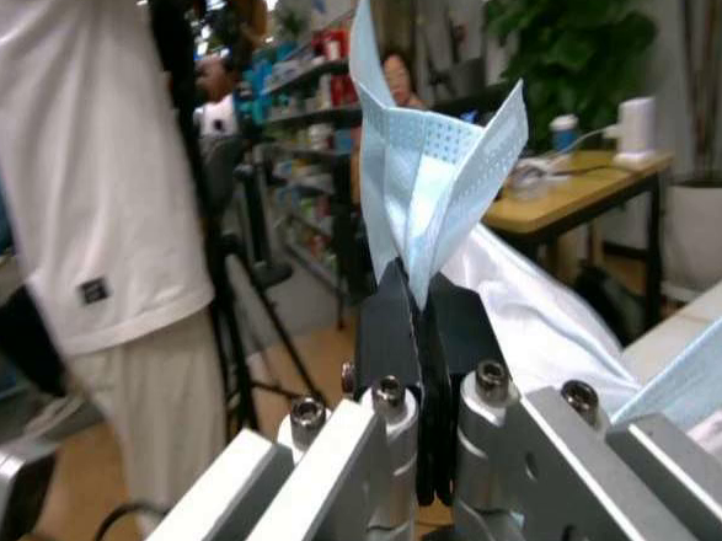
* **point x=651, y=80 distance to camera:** 234.7 centimeters.
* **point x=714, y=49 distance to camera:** 183.3 centimeters.
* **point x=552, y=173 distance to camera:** 145.9 centimeters.
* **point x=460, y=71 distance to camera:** 314.4 centimeters.
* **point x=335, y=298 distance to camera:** 299.1 centimeters.
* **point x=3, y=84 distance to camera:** 56.0 centimeters.
